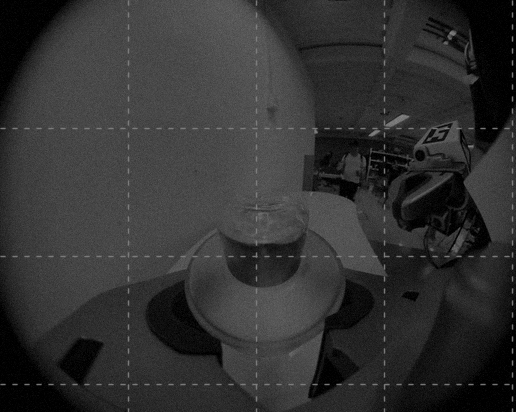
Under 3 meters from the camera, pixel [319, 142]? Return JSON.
{"estimate": false}

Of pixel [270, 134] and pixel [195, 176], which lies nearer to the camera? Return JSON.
{"estimate": "pixel [195, 176]"}

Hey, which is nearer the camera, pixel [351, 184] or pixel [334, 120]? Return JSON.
{"estimate": "pixel [351, 184]"}

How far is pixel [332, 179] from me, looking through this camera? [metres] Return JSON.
{"estimate_m": 4.24}

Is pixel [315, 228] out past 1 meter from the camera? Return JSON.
{"estimate": false}

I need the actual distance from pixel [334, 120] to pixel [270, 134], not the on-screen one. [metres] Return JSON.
{"estimate_m": 4.82}

